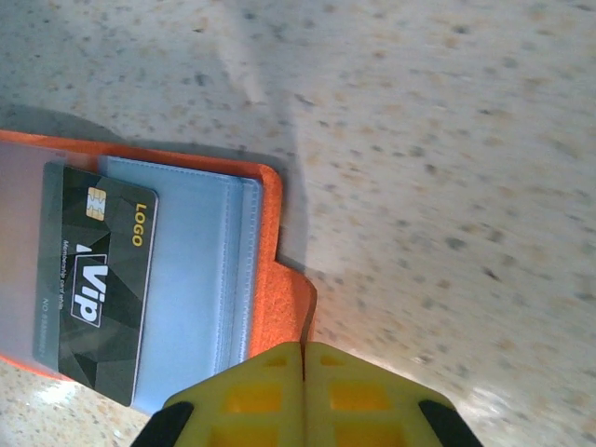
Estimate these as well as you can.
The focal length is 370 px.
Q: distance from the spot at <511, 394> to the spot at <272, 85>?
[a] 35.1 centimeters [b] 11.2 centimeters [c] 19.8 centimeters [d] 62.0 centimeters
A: [b]
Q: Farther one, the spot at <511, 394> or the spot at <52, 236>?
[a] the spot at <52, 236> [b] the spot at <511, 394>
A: [a]
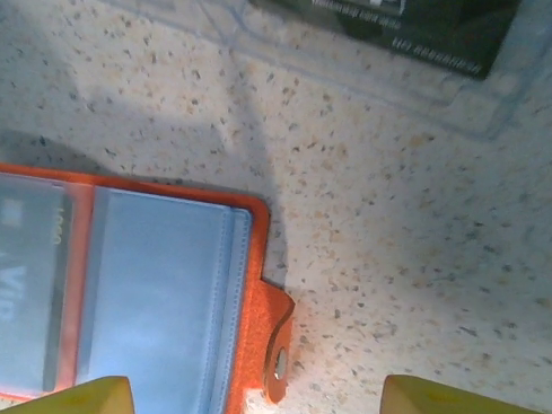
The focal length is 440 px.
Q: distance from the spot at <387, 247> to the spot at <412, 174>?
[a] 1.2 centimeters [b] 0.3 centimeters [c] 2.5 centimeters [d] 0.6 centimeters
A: [c]
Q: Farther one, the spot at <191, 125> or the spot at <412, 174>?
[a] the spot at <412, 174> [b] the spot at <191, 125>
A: [b]
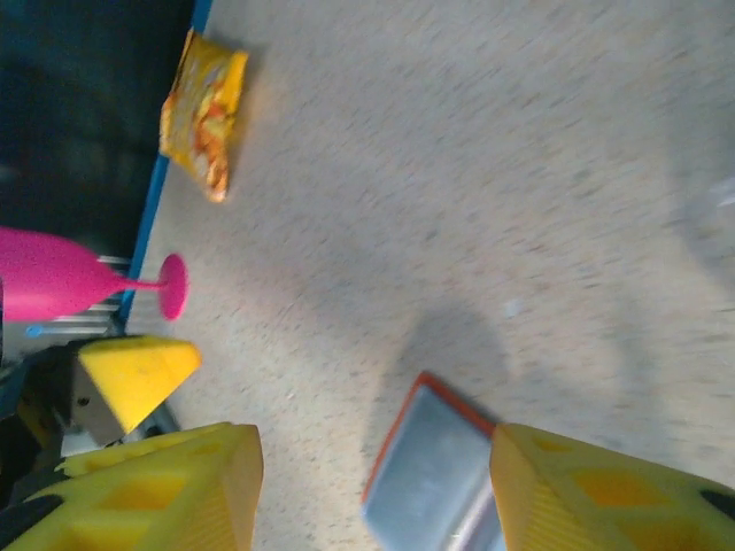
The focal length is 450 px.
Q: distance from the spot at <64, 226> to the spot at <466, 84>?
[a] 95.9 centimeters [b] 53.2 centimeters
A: [b]
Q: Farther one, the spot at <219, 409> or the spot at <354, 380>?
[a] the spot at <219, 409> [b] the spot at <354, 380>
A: [a]
